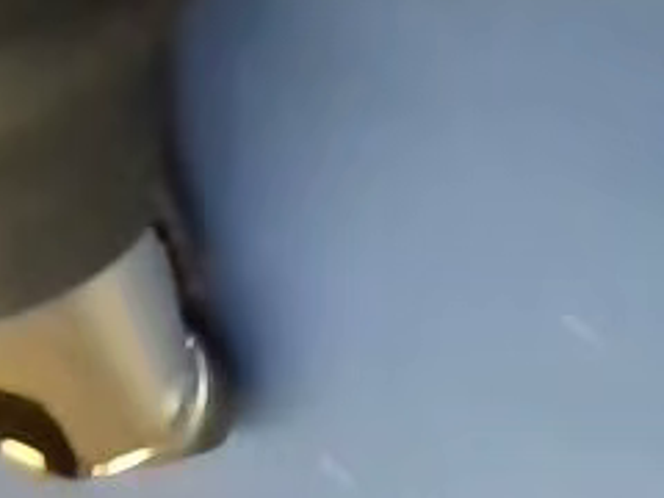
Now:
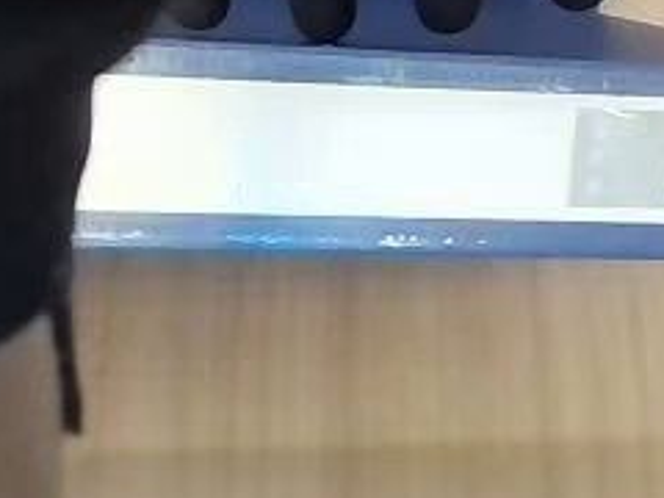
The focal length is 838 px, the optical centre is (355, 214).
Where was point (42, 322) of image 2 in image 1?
on the gripper
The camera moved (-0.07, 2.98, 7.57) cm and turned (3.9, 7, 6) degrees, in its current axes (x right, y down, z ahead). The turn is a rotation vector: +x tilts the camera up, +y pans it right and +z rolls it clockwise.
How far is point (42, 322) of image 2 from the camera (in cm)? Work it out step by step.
Match in image 1: it moves with the camera, so can't triangulate
Depth: about 7.2 cm
